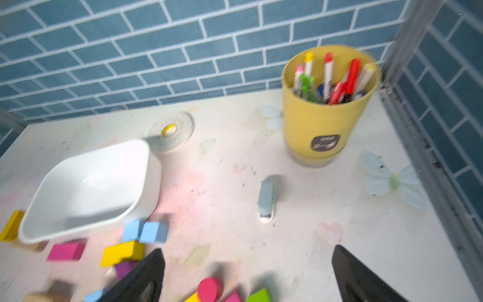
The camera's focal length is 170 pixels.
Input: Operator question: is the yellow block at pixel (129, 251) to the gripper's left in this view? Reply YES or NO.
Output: YES.
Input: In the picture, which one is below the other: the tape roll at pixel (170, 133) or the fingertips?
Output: The fingertips.
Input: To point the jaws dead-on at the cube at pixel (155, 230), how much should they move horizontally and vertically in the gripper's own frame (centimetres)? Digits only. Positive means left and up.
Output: 16.0, -15.5
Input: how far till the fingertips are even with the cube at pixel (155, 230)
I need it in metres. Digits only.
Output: 0.152
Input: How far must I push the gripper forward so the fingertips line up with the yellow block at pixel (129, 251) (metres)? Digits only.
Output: 0.129
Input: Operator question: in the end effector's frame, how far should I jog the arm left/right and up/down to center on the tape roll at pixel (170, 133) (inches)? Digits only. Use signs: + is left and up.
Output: 7.9, -2.5
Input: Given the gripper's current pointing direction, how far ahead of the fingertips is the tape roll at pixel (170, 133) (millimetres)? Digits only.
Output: 368
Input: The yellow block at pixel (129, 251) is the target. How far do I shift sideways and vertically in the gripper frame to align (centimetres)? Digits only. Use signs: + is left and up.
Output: 19.9, -17.8
